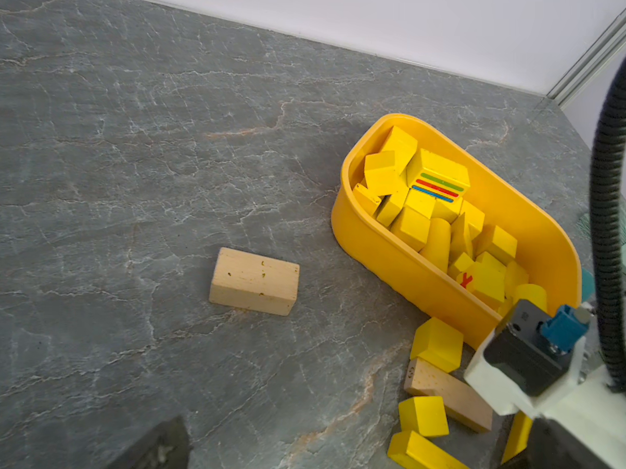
**Question:** In a top-bottom mirrored copy of this photo, which side shows the yellow block at (421, 411), right or left?
**Answer:** right

**Question:** To get the yellow block at (421, 411) out of the picture by the longest sideways route, do I slide it right or left?
**Answer:** left

**Question:** To push the yellow cube at (438, 340) off the farther of the photo's left and right edges, which side of it do I poke, right or left?
**Answer:** right

**Question:** If you had to point to where the yellow cube at (438, 340) is, would you point left or right of centre?
**Answer:** right

